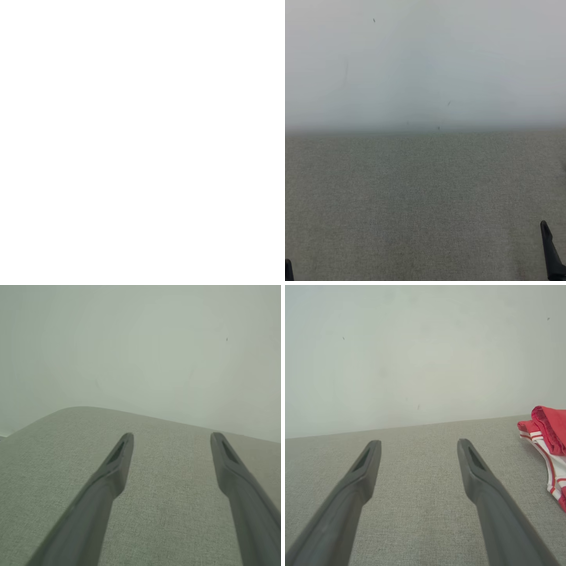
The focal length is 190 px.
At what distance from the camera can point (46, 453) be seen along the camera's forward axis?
0.34 metres

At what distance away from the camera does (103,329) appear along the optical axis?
24.65 inches

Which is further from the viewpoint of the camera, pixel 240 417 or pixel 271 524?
pixel 240 417

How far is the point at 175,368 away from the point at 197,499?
0.47m

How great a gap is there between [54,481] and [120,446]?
0.23 metres

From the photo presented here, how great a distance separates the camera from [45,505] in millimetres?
250

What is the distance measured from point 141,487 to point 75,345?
564 millimetres

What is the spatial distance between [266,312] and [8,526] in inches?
29.19

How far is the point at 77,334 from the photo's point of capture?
2.124 feet

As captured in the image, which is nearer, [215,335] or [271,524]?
[271,524]

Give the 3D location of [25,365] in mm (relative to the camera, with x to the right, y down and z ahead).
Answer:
(-396, -210, 723)

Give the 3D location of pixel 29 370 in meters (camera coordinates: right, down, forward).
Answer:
(-0.389, -0.194, 0.728)

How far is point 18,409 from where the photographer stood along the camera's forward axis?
800mm

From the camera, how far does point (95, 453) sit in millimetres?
345

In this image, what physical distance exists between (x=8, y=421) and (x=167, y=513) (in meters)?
0.83

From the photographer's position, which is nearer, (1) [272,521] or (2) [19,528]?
(1) [272,521]

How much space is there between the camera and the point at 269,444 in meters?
0.45

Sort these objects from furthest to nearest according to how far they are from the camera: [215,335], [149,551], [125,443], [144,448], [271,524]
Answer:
[215,335], [144,448], [149,551], [125,443], [271,524]

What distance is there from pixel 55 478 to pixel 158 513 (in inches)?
6.19

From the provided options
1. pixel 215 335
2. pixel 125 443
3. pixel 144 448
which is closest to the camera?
pixel 125 443

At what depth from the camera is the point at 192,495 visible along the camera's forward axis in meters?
0.27

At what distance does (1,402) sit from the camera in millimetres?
805

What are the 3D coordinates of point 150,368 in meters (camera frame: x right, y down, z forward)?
(0.035, -0.190, 0.640)
